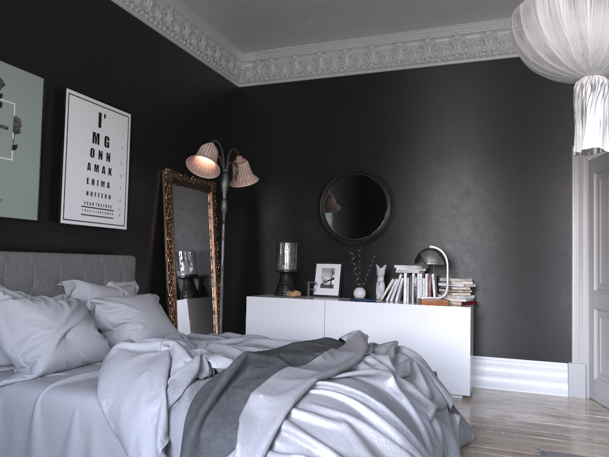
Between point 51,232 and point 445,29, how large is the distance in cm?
452

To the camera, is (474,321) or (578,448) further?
(474,321)

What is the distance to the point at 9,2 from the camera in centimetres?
368

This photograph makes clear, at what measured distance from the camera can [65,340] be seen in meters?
3.17

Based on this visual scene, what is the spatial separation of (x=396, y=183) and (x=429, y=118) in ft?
2.66

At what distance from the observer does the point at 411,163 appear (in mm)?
5983

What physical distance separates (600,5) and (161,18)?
4104mm

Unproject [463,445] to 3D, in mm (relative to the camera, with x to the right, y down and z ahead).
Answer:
(1129, 1468, 3743)

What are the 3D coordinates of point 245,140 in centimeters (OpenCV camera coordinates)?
(-75, -126, 675)

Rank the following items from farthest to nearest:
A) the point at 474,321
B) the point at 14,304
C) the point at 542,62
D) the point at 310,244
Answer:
the point at 310,244 → the point at 474,321 → the point at 14,304 → the point at 542,62

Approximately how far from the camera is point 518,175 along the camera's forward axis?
5571 millimetres

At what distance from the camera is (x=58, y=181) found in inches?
161

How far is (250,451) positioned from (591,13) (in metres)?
2.42

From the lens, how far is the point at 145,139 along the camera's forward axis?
506 centimetres

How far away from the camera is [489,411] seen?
4.66 metres

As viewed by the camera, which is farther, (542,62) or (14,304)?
(14,304)

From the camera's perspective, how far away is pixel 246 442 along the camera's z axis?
213 centimetres

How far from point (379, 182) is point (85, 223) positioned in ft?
10.6

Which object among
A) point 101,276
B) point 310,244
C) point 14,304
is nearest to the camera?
point 14,304

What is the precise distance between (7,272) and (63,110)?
135 centimetres

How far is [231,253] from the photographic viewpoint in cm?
666

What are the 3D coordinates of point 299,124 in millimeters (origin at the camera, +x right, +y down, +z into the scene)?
(-62, -1416, 6499)

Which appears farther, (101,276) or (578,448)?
(101,276)
